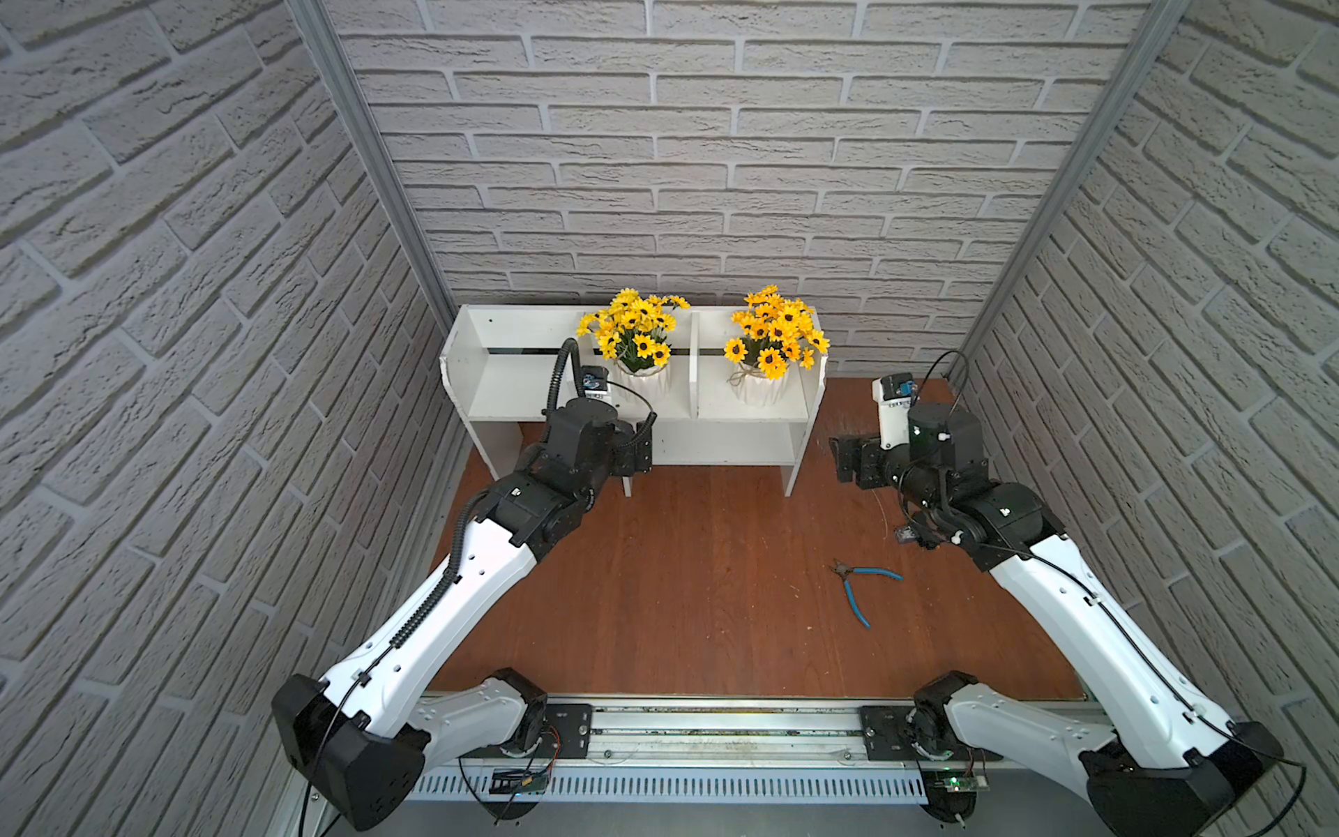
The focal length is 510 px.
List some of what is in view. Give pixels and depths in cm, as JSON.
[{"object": "blue handled pliers", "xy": [845, 572], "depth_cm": 91.7}]
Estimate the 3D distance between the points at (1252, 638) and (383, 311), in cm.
134.4
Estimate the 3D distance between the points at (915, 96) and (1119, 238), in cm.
39.0
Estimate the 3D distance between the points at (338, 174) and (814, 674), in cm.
109.6
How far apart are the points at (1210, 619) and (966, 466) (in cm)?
46.2
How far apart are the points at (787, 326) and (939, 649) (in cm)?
59.9
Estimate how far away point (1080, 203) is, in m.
0.879
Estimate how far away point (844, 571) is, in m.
0.917
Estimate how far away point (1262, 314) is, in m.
0.589
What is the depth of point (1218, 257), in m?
0.641
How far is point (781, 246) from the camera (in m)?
1.021
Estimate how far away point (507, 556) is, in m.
0.463
